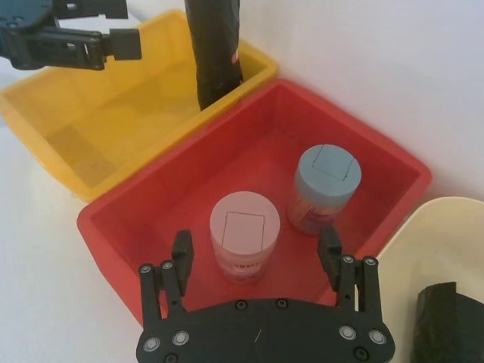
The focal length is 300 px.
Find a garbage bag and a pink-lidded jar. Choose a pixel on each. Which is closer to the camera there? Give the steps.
Garbage bag: at (214, 19), depth ≈ 24.8 cm
Pink-lidded jar: at (244, 219), depth ≈ 20.8 cm
Compare the depths: 20.8 < 24.8
Closer to the camera: pink-lidded jar
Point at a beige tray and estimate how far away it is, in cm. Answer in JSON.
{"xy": [437, 247], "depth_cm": 26.9}
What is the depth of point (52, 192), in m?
0.31
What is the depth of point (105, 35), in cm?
18.6
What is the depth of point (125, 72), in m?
0.38
